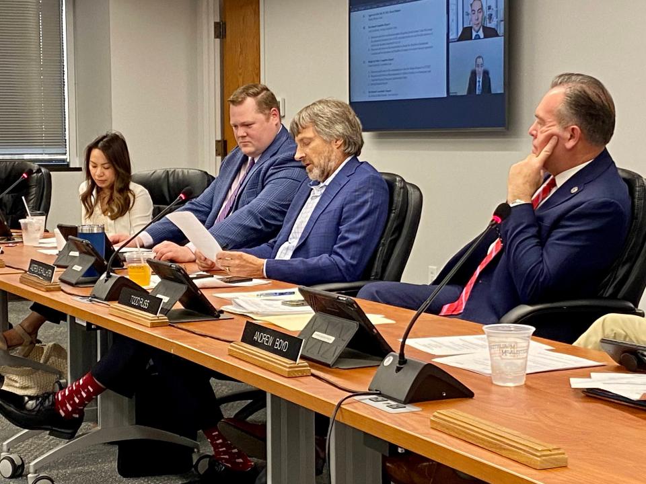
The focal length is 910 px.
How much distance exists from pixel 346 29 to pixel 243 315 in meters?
3.58

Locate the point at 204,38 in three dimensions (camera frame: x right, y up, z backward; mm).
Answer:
(-859, 1480, -6633)

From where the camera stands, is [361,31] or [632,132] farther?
[361,31]

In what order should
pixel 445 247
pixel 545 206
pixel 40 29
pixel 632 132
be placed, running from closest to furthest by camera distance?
1. pixel 545 206
2. pixel 632 132
3. pixel 445 247
4. pixel 40 29

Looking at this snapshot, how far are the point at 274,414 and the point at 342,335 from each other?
245 mm

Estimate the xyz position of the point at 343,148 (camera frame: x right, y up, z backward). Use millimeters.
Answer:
(69, 315, -3061)

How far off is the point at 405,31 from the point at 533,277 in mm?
2790

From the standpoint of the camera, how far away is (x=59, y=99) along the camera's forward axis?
676 cm

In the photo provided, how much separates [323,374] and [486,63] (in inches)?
122

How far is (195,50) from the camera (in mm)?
6711

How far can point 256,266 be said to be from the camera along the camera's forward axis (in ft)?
9.10

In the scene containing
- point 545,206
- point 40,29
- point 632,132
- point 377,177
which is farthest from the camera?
point 40,29

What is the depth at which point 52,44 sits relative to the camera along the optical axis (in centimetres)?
668

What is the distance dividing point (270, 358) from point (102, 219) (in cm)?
280

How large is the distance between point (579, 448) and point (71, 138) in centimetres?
617

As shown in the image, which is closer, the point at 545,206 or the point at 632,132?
the point at 545,206

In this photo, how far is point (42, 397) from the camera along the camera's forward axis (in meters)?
2.65

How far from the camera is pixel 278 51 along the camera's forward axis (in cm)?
593

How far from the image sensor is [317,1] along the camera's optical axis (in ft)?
18.3

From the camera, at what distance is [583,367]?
1554 millimetres

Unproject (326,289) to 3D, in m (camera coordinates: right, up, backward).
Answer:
(0.01, -0.14, -2.70)

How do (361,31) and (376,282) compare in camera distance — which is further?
(361,31)

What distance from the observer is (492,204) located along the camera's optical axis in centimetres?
445
